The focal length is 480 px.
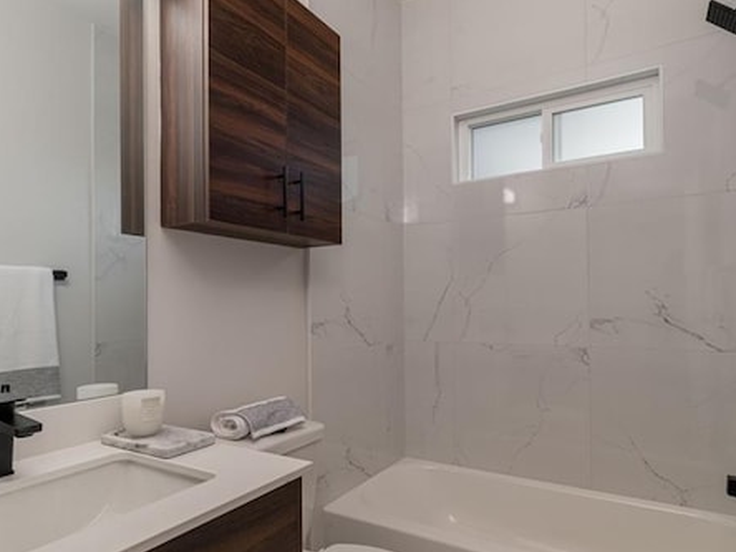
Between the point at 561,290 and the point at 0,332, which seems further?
the point at 561,290

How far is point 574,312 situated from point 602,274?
0.66 feet

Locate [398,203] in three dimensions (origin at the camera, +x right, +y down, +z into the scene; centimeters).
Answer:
(16, -39, 258)

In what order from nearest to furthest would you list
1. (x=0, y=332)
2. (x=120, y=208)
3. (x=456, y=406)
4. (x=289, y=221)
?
1. (x=0, y=332)
2. (x=120, y=208)
3. (x=289, y=221)
4. (x=456, y=406)

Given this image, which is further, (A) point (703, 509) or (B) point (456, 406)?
(B) point (456, 406)

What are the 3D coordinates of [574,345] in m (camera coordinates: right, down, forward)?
(0.92, 0.32, 2.15)

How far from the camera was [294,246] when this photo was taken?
1.86 metres

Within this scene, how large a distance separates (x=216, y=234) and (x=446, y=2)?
73.4 inches

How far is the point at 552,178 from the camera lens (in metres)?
2.23

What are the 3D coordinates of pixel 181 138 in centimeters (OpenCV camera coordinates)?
(-51, -38, 130)

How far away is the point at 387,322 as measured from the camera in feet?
7.96

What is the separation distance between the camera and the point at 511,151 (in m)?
2.45

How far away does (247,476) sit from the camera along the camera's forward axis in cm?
93

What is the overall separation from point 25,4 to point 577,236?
2.08 meters

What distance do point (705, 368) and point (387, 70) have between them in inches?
78.3

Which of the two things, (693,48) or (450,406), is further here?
(450,406)

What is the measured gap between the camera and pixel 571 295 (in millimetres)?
2168

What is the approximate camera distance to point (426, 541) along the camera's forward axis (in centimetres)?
168

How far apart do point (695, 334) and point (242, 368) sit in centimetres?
177

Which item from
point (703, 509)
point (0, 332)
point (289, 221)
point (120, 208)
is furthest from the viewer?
point (703, 509)

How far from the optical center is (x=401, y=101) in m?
2.64

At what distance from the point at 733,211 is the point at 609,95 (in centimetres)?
72

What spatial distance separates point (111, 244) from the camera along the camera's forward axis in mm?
1244
